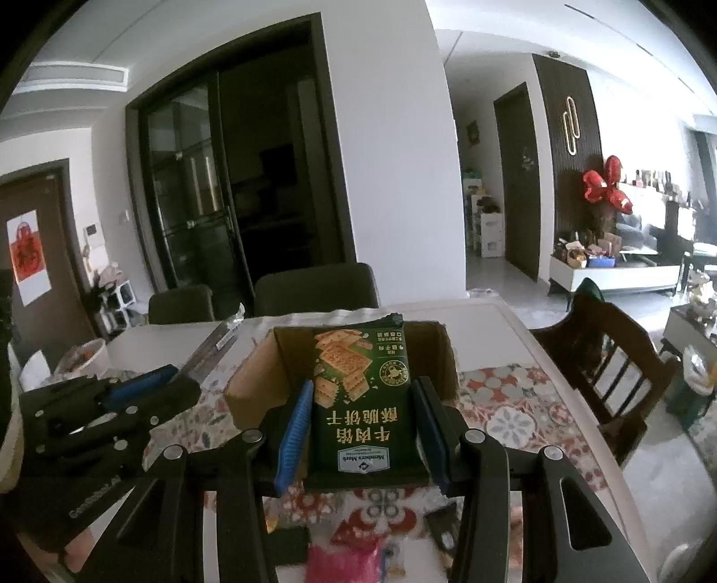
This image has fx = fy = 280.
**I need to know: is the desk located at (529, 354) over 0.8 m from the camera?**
no

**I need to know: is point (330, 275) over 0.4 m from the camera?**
yes

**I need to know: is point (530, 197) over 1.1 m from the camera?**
yes

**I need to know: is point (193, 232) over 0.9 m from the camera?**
yes

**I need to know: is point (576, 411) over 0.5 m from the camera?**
no

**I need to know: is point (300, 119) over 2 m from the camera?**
no

